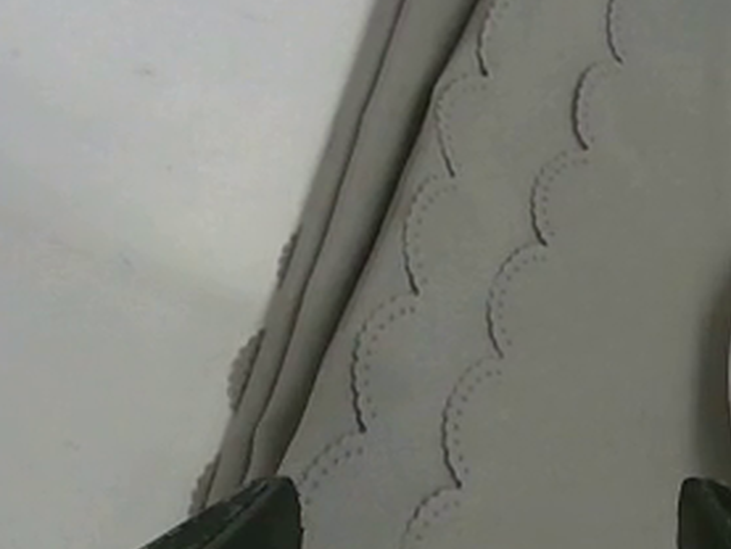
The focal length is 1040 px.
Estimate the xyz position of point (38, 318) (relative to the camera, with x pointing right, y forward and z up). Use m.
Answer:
(-0.072, 0.246, -0.011)

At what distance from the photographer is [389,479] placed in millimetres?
229

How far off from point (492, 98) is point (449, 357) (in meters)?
0.077

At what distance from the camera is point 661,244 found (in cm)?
28.9

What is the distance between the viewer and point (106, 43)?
11.16 inches

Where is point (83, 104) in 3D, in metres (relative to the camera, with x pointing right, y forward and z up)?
(-0.068, 0.274, 0.041)

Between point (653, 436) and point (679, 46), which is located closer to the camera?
point (653, 436)

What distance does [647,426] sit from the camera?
0.263 metres

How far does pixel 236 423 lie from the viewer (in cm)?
24.3

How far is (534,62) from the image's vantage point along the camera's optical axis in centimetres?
29.6

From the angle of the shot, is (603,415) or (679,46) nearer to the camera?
(603,415)

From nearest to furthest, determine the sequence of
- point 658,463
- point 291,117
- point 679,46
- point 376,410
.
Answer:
point 376,410, point 658,463, point 291,117, point 679,46

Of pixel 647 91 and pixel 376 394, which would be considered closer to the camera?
pixel 376 394

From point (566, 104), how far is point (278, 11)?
0.084m

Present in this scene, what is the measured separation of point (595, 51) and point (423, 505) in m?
0.152

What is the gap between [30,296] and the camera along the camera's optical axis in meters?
0.248

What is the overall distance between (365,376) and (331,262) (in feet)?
0.120

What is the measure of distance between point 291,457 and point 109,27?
129 millimetres

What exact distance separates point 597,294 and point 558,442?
46 millimetres

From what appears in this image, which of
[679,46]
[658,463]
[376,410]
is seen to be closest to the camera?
[376,410]

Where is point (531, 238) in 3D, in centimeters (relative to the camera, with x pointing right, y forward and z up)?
(4.5, 27.5, 0.9)

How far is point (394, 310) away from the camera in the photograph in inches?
9.50

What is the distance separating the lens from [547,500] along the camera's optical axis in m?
0.245
